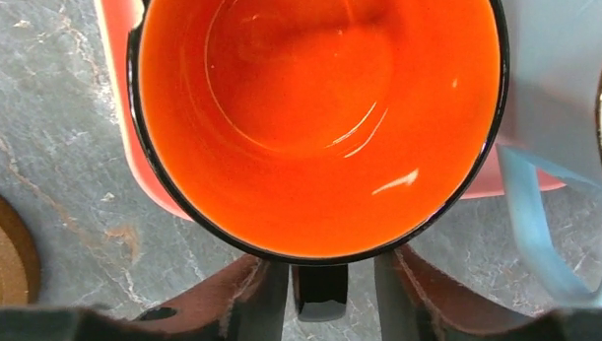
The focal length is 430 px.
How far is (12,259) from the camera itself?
18.1 centimetres

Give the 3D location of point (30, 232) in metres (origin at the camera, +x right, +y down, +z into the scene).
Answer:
(-0.116, 0.027, 0.191)

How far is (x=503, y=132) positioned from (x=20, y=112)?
177mm

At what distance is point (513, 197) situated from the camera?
0.15 m

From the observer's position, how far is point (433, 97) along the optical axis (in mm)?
117

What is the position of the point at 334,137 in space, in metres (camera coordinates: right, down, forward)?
(0.012, -0.012, 0.150)

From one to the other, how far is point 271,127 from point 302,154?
0.050 ft

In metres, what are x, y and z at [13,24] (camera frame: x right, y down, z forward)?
(-0.104, -0.053, 0.165)

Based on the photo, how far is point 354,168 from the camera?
0.428ft

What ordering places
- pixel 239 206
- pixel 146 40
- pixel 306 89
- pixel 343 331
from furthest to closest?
1. pixel 343 331
2. pixel 306 89
3. pixel 239 206
4. pixel 146 40

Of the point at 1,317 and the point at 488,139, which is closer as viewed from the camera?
the point at 1,317

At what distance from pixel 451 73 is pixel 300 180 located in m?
0.05

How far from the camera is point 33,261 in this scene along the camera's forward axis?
0.626 ft

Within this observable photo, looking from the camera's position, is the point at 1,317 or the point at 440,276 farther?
the point at 440,276

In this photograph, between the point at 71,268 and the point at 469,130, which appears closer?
the point at 469,130

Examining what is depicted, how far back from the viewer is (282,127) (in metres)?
0.15

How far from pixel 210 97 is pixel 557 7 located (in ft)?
0.34

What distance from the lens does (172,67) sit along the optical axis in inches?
4.02

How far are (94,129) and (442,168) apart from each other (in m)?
0.14

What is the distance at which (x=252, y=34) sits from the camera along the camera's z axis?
14.8 cm

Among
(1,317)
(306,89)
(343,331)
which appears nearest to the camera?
(1,317)

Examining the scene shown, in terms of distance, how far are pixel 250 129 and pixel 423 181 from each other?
0.227ft

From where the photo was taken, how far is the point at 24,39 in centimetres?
16.7
